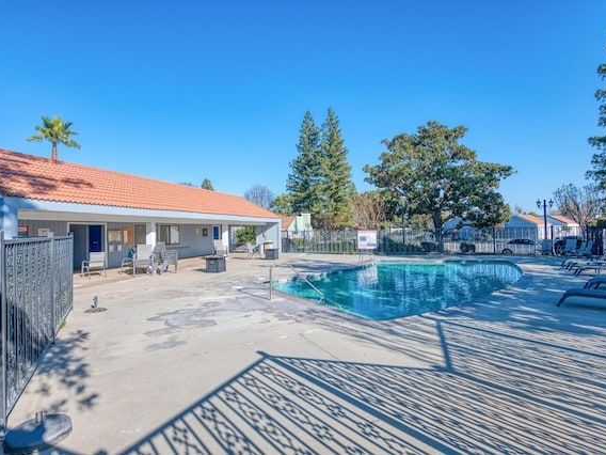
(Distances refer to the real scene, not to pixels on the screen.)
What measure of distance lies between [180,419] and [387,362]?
2.50m

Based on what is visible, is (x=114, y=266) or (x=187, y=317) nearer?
(x=187, y=317)

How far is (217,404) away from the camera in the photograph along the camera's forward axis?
10.9 ft

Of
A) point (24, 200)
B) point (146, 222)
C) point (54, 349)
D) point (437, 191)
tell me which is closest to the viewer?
point (54, 349)

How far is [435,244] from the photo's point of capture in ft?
78.6

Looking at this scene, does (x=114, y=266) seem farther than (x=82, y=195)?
Yes

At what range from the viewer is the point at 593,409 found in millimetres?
3080

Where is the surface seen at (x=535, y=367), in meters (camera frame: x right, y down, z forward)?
(2.77, 1.67, 4.06)

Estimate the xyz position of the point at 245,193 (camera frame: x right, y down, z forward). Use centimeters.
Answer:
(-1074, -636, 6454)

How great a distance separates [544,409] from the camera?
310 centimetres

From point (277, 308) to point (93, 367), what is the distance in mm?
3867

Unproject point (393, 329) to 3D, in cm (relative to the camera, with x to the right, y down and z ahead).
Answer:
(154, 174, 581)

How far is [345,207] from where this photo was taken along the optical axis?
38669mm

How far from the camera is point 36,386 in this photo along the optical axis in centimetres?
380

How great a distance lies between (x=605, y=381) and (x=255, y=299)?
261 inches

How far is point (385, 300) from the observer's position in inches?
435

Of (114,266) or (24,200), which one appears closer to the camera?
(24,200)

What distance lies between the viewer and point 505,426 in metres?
2.84

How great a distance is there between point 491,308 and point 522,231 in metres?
25.5

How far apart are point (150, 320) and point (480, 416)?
576cm

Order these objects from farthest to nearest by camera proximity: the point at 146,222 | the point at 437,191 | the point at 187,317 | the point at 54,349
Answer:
the point at 437,191 > the point at 146,222 > the point at 187,317 > the point at 54,349

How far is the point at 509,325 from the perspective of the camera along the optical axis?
5.96 metres

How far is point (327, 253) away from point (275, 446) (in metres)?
23.1
